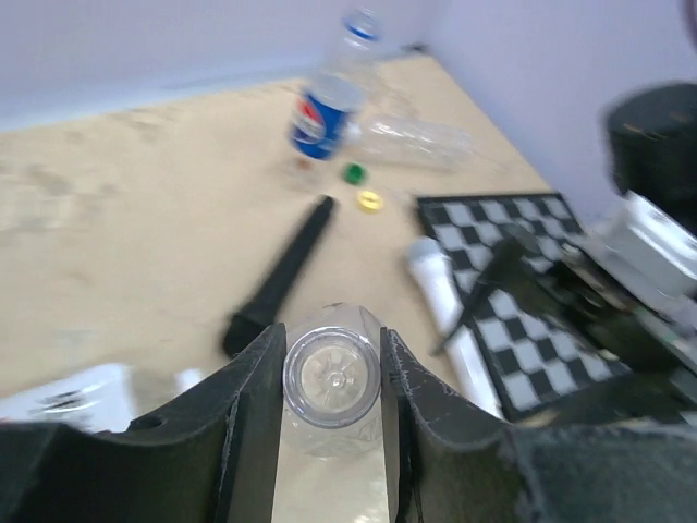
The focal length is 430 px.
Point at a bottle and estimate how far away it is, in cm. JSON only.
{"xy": [334, 93], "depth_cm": 42.6}
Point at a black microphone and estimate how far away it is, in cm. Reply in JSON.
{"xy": [257, 313], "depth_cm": 40.1}
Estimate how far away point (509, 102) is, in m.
0.794
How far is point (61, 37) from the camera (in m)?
0.433
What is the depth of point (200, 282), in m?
0.444
